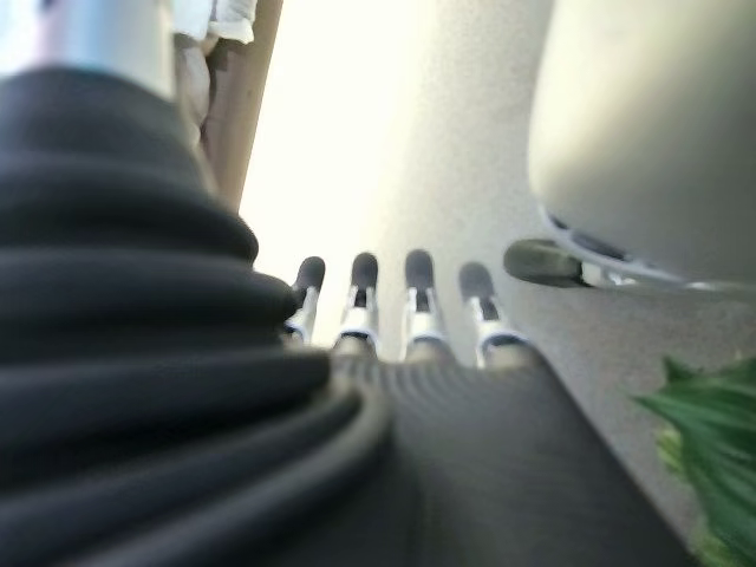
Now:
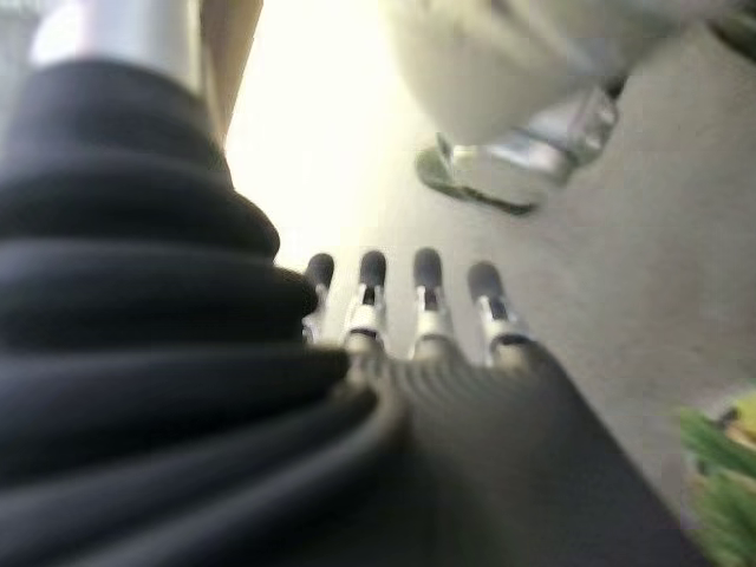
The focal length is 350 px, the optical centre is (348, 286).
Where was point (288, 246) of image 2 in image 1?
hidden
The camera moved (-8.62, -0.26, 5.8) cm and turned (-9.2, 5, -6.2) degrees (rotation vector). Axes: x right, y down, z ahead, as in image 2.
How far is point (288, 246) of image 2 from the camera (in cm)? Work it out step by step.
In image 1: hidden, so can't triangulate
Depth ≈ 70.6 cm
